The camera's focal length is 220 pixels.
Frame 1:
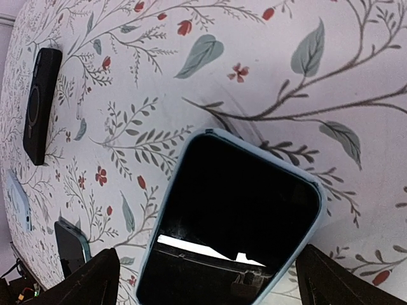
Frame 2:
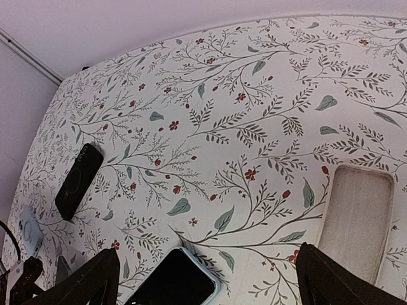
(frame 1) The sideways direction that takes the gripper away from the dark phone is right.
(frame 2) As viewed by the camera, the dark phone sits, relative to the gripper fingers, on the left.
